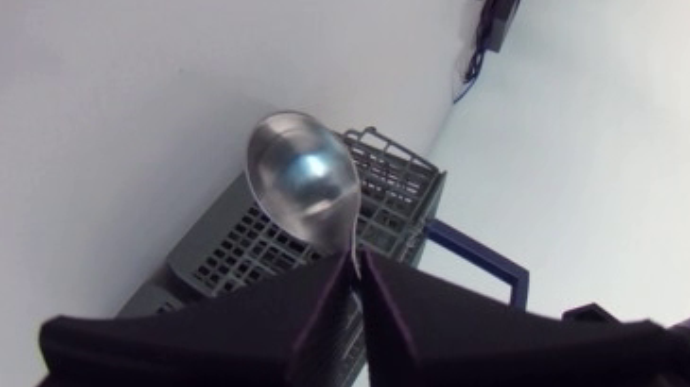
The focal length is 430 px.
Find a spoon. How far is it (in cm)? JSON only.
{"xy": [299, 168], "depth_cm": 9.8}
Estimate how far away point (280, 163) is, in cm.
9.8
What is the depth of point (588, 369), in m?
0.04
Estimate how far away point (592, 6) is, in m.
1.21
